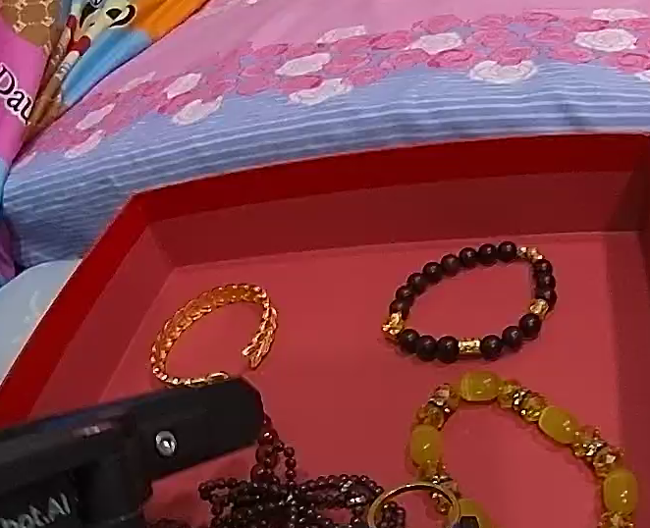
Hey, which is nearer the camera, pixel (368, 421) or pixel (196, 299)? pixel (368, 421)
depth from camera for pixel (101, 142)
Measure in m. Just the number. 0.420
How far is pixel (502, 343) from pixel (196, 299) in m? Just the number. 0.141
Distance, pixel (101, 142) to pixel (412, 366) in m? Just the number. 0.311
